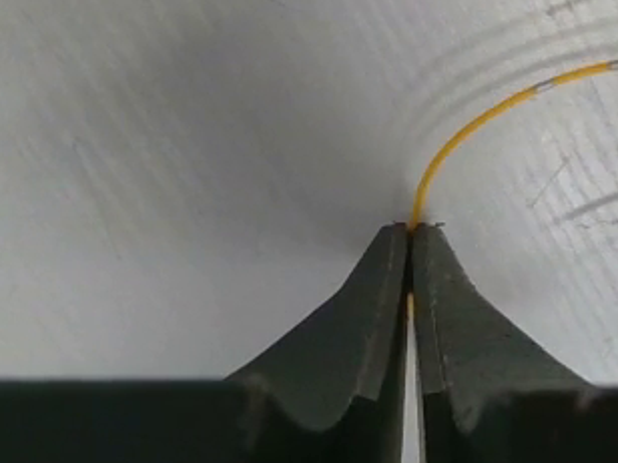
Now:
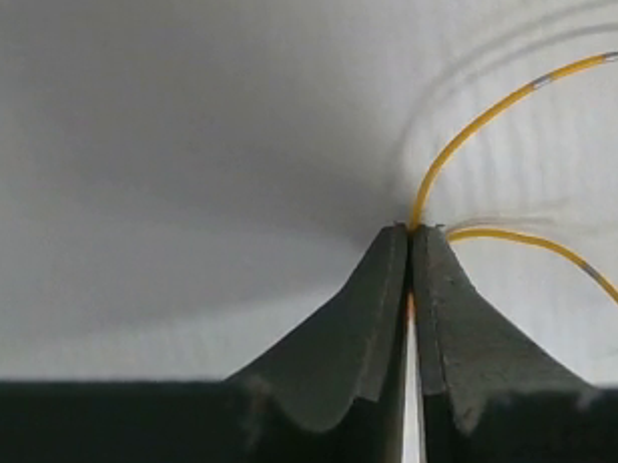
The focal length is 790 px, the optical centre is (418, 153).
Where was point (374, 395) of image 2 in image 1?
on the gripper
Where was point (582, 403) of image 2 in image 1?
on the gripper
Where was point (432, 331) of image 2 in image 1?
on the gripper
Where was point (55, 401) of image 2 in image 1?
on the gripper
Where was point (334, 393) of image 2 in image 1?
on the gripper
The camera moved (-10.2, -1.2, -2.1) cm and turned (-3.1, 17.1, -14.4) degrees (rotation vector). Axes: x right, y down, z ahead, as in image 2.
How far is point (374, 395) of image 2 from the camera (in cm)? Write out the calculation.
Same point in image 1: it moves with the camera, so can't triangulate
Depth by eye ≈ 7.3 cm
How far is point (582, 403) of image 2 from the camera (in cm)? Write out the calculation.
Same point in image 1: it moves with the camera, so can't triangulate
Depth by eye ≈ 3.3 cm
